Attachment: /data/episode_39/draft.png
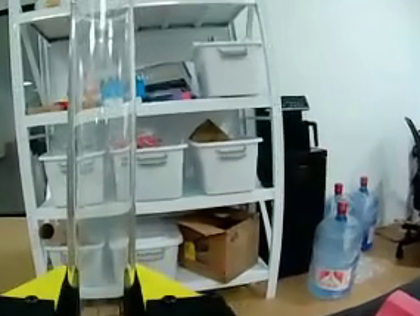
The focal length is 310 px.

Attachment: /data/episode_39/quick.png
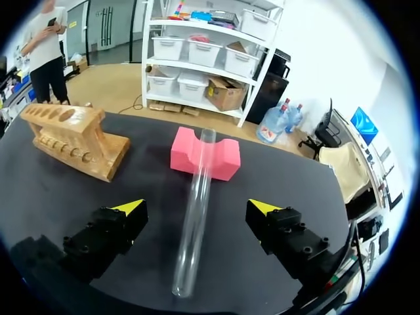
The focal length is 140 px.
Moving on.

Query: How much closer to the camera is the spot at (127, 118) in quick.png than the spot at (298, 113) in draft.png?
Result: 1.59m
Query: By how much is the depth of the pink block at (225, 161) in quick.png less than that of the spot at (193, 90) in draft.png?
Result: 1.31m
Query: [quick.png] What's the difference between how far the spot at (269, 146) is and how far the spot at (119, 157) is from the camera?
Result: Roughly 0.10m
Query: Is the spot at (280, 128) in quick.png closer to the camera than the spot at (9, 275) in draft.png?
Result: Yes
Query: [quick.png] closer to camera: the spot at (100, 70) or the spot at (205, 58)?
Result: The spot at (205, 58)
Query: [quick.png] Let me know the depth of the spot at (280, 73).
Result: Roughly 1.20m
